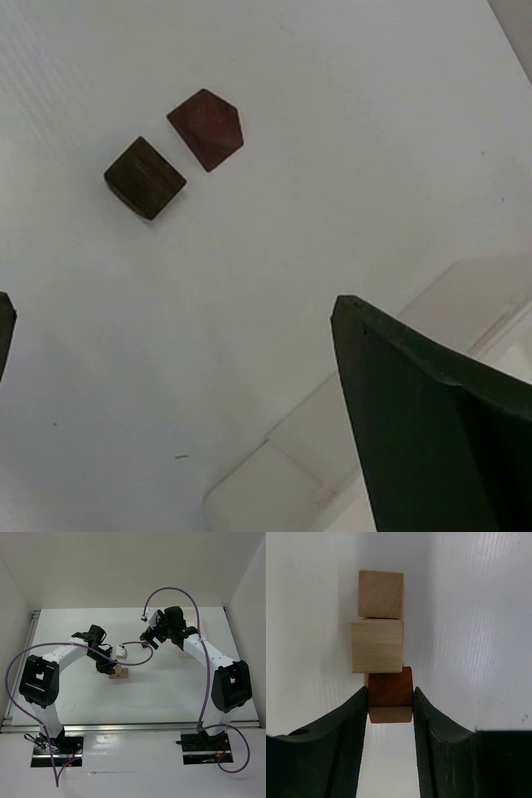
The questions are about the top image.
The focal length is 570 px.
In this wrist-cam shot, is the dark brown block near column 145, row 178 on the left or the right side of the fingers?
left

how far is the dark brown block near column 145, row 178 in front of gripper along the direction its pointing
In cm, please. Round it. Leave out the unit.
13

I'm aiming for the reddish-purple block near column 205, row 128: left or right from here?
right

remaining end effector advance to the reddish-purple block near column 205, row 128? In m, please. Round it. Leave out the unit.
0.17

